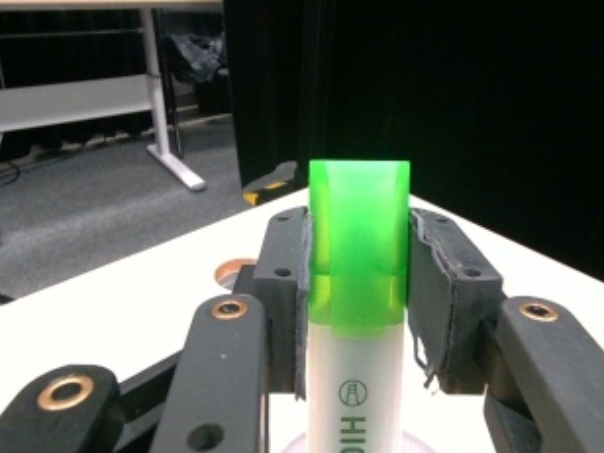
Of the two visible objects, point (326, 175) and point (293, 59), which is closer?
point (326, 175)

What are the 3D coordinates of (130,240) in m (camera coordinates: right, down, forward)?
(-0.569, 0.045, 1.442)

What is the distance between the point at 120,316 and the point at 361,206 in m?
0.292

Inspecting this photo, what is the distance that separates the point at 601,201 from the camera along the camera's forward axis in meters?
0.724

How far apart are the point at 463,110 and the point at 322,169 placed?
0.949 m

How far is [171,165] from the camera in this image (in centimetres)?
182.8

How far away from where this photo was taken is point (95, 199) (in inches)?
65.02

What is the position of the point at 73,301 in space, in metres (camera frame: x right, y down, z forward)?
(-0.180, 0.059, 0.344)

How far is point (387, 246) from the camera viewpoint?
94 millimetres

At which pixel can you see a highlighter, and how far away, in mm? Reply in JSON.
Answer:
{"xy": [357, 312], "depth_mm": 96}

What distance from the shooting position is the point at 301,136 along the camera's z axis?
150.6 centimetres

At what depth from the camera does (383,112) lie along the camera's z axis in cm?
116.6

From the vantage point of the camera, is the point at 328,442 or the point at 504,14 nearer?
the point at 328,442

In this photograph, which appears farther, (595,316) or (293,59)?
(293,59)

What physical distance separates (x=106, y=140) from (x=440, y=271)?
2.291 meters

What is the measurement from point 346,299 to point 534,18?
0.887 m

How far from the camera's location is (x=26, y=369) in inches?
11.34

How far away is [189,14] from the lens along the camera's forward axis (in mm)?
2002
